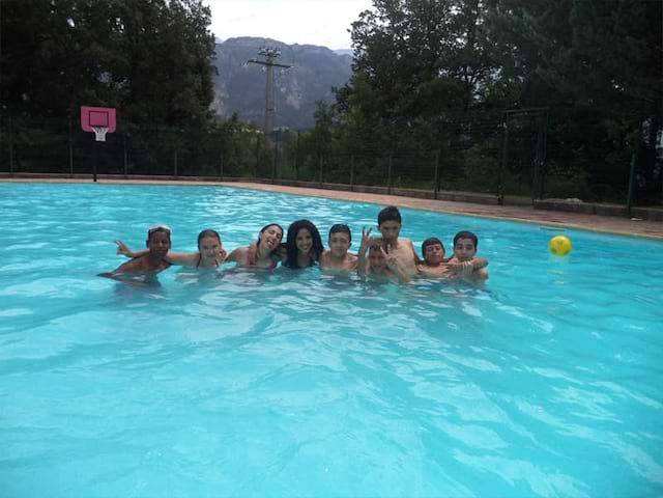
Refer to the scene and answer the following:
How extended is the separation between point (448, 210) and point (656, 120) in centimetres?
611

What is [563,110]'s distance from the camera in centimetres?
1788

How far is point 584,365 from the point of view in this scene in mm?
3828

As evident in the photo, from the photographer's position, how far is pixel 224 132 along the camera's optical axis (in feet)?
86.0

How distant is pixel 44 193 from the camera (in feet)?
52.3

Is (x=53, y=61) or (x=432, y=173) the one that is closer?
(x=432, y=173)

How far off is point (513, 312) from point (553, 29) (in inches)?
424

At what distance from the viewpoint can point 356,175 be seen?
838 inches

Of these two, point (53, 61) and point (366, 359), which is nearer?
point (366, 359)

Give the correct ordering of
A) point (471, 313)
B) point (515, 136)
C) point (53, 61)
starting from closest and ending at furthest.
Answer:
point (471, 313)
point (515, 136)
point (53, 61)

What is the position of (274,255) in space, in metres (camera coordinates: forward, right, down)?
(6.04, -0.60, 0.07)

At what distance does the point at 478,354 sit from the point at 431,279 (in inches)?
76.7

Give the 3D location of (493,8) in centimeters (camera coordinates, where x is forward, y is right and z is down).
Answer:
(1669, 464, -687)

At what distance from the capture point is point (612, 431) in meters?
2.88

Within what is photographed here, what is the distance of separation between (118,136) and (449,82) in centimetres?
1448

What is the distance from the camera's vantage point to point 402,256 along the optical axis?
18.8ft

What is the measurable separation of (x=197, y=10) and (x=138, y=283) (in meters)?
26.8

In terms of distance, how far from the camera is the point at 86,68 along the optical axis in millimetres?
25016

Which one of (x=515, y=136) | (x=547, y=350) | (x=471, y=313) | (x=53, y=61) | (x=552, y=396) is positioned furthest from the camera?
(x=53, y=61)

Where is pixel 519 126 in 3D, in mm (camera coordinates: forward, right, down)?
(18344, 5919, -3864)

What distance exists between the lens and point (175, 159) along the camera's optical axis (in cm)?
2477

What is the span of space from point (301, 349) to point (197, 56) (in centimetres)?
2732

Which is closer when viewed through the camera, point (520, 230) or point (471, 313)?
point (471, 313)
